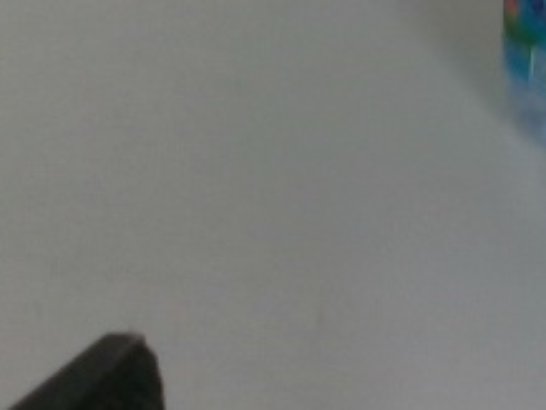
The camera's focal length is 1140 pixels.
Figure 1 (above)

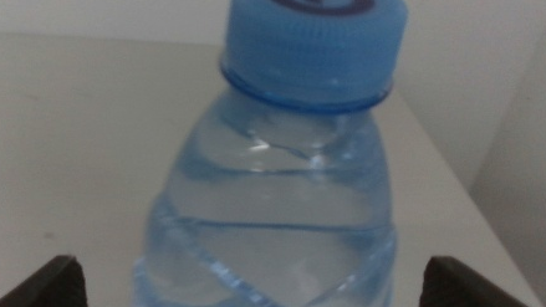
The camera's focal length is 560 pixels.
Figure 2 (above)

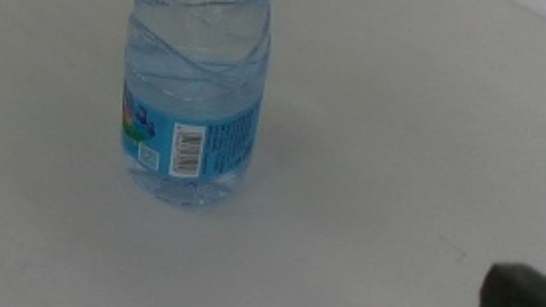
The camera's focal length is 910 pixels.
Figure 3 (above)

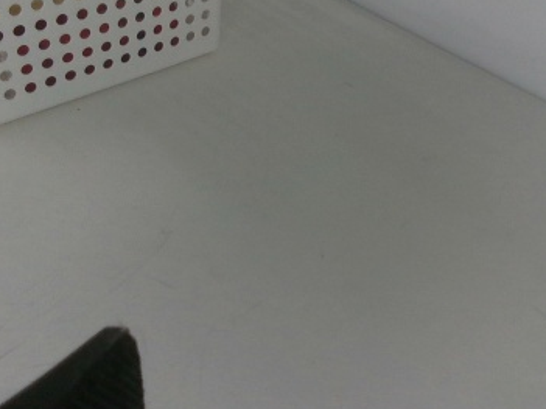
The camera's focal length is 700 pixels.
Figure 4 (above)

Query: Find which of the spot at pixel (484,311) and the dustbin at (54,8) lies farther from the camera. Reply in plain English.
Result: It would be the dustbin at (54,8).
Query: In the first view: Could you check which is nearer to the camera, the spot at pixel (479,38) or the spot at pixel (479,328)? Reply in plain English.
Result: The spot at pixel (479,328) is in front.
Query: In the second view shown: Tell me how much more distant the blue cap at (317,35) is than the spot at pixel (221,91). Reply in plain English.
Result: About 6 cm.
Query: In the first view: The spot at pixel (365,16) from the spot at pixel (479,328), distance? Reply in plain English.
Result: roughly 13 cm
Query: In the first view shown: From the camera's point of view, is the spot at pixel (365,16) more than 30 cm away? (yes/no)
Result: yes
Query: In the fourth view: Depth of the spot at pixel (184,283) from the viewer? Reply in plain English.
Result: It's roughly 44 cm from the lens.
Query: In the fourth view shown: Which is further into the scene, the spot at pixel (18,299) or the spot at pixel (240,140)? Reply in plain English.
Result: the spot at pixel (240,140)
